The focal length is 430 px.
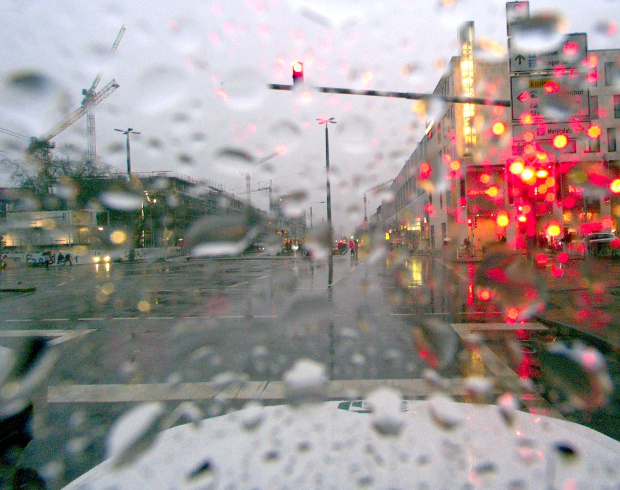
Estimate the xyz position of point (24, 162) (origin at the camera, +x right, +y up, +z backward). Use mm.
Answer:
(-7797, 2282, -13108)

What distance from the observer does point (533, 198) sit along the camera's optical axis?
45558mm

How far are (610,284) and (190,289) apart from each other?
12.4 m

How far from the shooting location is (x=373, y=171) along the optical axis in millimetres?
56354

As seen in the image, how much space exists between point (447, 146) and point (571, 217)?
45333 mm

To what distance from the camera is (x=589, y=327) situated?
6.15 meters

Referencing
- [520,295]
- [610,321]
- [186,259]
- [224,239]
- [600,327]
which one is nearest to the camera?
[600,327]

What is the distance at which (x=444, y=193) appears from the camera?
2013 inches

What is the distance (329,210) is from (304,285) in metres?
9.98

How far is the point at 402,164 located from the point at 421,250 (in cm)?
1433

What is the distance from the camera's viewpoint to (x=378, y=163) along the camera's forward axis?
5604cm

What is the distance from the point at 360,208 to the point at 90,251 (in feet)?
140

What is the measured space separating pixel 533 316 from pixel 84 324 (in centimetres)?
834

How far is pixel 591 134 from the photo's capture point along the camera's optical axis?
10074 mm

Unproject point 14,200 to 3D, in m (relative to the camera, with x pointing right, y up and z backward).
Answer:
(-7.98, 1.23, -13.03)

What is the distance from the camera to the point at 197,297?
1212 centimetres

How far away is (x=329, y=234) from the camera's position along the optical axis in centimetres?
4676

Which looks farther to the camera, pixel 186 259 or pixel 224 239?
pixel 224 239

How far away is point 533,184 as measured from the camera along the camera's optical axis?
4552cm

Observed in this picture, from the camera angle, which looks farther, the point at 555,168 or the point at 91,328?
the point at 555,168

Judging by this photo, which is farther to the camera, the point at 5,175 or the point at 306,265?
the point at 306,265

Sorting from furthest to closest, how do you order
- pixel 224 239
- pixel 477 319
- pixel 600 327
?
1. pixel 224 239
2. pixel 477 319
3. pixel 600 327

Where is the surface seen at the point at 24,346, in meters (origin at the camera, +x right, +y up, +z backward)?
(-1.94, -0.69, -3.30)
